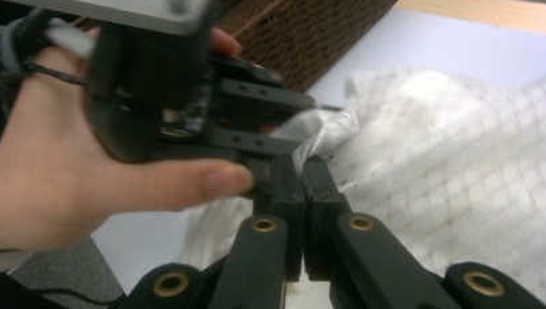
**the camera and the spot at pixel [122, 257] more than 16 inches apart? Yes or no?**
No

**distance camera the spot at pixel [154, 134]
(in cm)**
8.8 centimetres

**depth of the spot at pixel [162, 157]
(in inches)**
3.6 inches

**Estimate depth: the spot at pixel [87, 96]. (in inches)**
3.5 inches

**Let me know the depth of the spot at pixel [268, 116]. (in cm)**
16.2 centimetres

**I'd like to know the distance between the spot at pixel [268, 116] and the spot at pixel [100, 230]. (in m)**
0.270 metres

